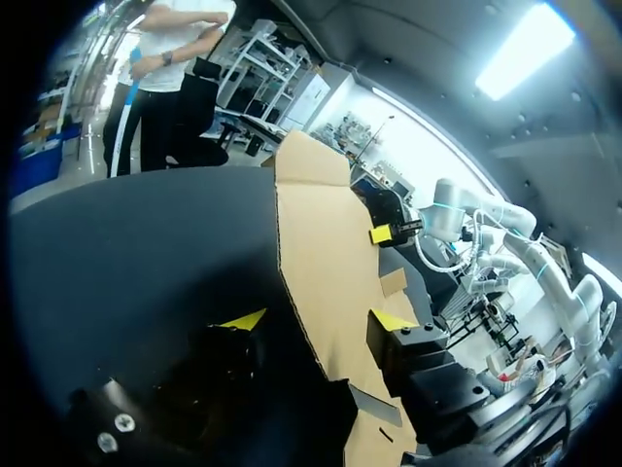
1. Who's farther from the camera here, the point at (209, 224) or the point at (343, 75)?
The point at (343, 75)
2. Does the gap between the lens and the point at (361, 173) exceed 1.9 metres? Yes or no?
Yes
3. Along the viewing direction, how far away is the point at (422, 189)? Roughly is fine.
4.2 metres
